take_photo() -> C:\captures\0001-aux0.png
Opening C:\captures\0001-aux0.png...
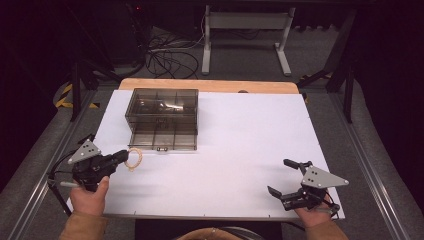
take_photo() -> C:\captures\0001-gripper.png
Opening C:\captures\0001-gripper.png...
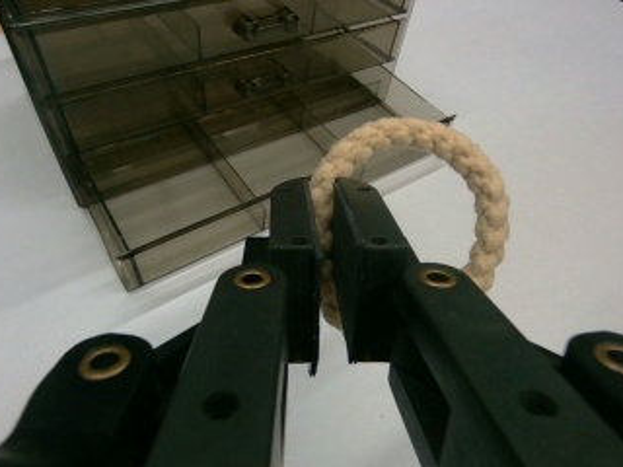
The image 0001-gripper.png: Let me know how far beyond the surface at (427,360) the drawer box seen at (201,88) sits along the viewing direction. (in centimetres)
16.0cm.
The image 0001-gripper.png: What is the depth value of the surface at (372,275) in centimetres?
8.1cm.
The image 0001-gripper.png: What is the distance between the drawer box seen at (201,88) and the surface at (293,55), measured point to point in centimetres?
6.0cm.
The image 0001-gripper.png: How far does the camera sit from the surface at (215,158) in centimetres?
26.6cm.
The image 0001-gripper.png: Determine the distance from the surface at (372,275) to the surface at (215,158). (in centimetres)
20.7cm.
